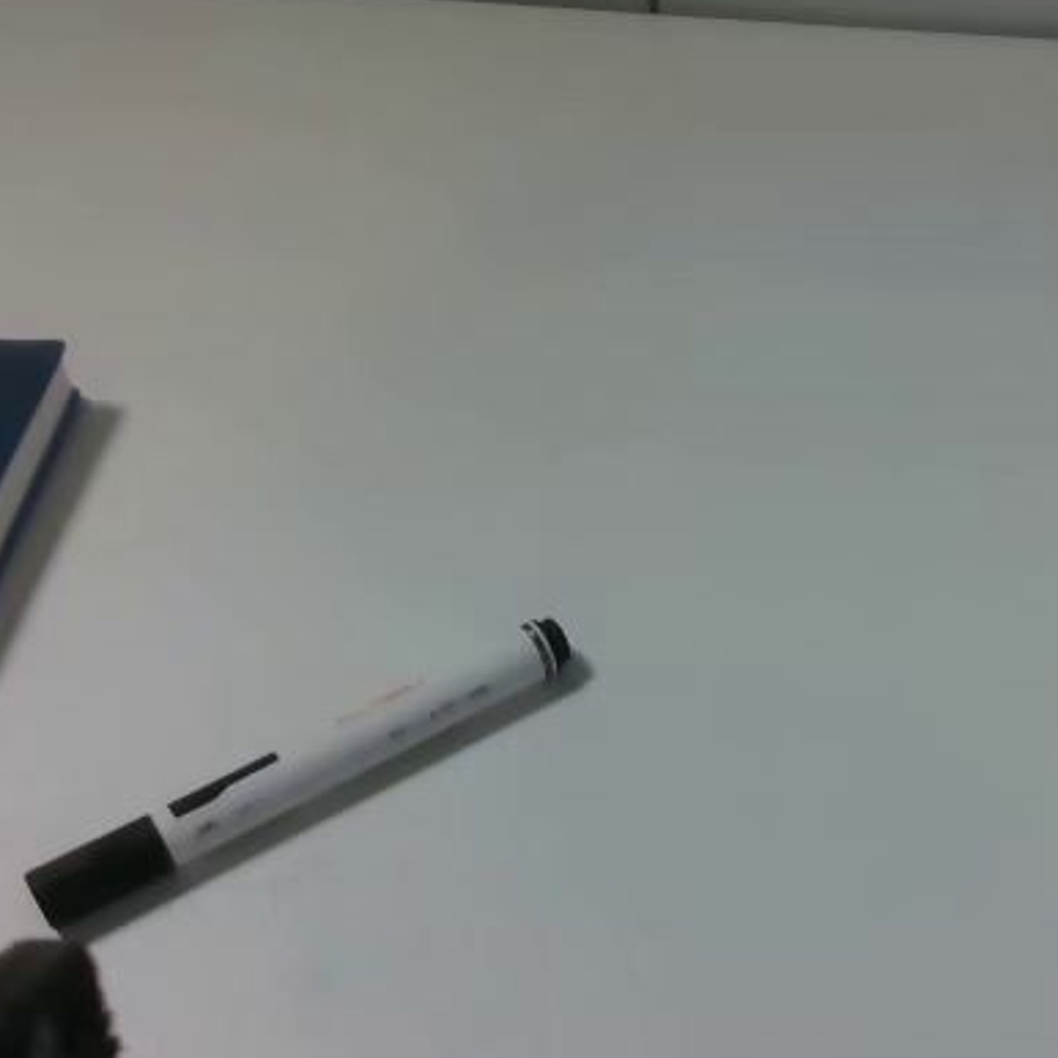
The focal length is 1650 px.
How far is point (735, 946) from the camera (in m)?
0.391
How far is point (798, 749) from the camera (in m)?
0.428
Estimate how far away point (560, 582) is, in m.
0.466
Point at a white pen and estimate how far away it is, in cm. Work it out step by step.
Position in the image: (154, 845)
Endpoints: (40, 903), (565, 642)
Size in pixels = sqrt((565 - 40)**2 + (903 - 642)**2) = 586 px
True size ~ 14.2 cm
Distance = focal length * true size / size in pixels = 1650 * 14.2 / 586 = 40.0 cm
